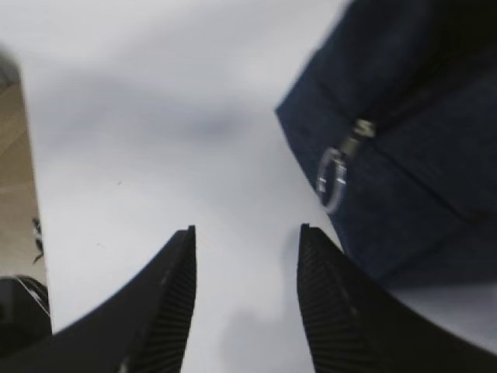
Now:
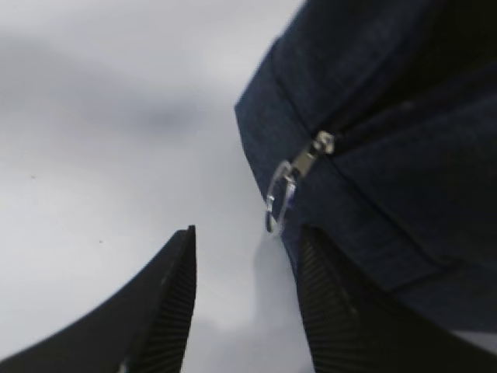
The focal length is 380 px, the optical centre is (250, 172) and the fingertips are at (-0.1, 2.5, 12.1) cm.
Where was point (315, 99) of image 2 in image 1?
[353, 95]
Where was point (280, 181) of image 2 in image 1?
[328, 165]
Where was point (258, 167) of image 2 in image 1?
[304, 156]
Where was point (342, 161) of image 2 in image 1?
[382, 142]
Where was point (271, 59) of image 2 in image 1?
[312, 68]
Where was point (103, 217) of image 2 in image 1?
[172, 210]
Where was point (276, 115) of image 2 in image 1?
[319, 112]
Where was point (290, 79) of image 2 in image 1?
[331, 82]
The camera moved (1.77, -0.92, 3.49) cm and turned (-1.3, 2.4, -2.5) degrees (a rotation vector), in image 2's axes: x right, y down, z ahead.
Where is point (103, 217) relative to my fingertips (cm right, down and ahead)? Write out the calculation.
Same point in image 1: (172, 210)
Lens distortion: small
Without the rotation = (172, 210) rotated by (1.3, -2.4, 2.5) degrees = (154, 198)
Parallax in x = 154 - 103 = 51 px
Pixels from centre = 154 - 250 = -96 px
Depth = (focal length * move right - pixels from centre * move ahead) / parallax = (380 * 1.77 - (-96) * 3.49) / 51 = (672.6 - (-335.04)) / 51 = 1007.64 / 51 = 19.8 cm
Right of the camera = (x - centre x) * depth / focal length = (103 - 250) * 19.8 / 380 = -7.7 cm
Down from the camera = (y - centre y) * depth / focal length = (217 - 172) * 19.8 / 380 = 2.3 cm
From the fingertips = (right, down, depth) - fingertips = (-7.7, 2.3, 19.8) - (-0.1, 2.5, 12.1) = (-7.6, -0.2, 7.7) cm
Would closing now pinch that exact spot? no
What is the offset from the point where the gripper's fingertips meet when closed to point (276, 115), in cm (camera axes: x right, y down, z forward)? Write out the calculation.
Same point in image 1: (319, 112)
Lens distortion: small
Without the rotation = (319, 112) rotated by (1.3, -2.4, 2.5) degrees = (306, 106)
Parallax in x = 306 - 276 = 30 px
Pixels from centre = 306 - 250 = 56 px
Depth = (focal length * move right - pixels from centre * move ahead) / parallax = (380 * 1.77 - 56 * 3.49) / 30 = (672.6 - 195.44) / 30 = 477.16 / 30 = 15.9 cm
Right of the camera = (x - centre x) * depth / focal length = (276 - 250) * 15.9 / 380 = 1.1 cm
Down from the camera = (y - centre y) * depth / focal length = (115 - 172) * 15.9 / 380 = -2.4 cm
From the fingertips = (right, down, depth) - fingertips = (1.1, -2.4, 15.9) - (-0.1, 2.5, 12.1) = (1.2, -4.9, 3.8) cm
Would closing now pinch that exact spot? no
